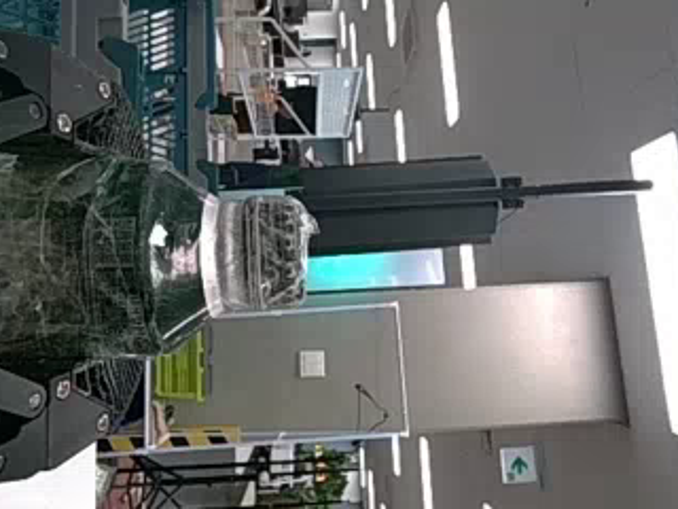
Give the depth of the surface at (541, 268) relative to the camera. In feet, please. In camera coordinates, the surface at (541, 268) has a depth of 10.0 feet.
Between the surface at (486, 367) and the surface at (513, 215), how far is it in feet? Measured in 3D, the distance from the surface at (513, 215) to the surface at (486, 367) is 4.9 feet.
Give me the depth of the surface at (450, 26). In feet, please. The distance from the camera to the surface at (450, 26) is 15.3 feet.
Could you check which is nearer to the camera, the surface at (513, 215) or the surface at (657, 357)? Weighing the surface at (513, 215) against the surface at (657, 357) for camera distance, the nearer is the surface at (657, 357).
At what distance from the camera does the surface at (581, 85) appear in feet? The distance between the lens and the surface at (581, 85) is 8.5 feet.
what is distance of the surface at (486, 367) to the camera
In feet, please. Along the camera's viewing axis, the surface at (486, 367) is 7.5 feet out.
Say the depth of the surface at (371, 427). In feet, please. From the lens, the surface at (371, 427) is about 7.3 feet away.
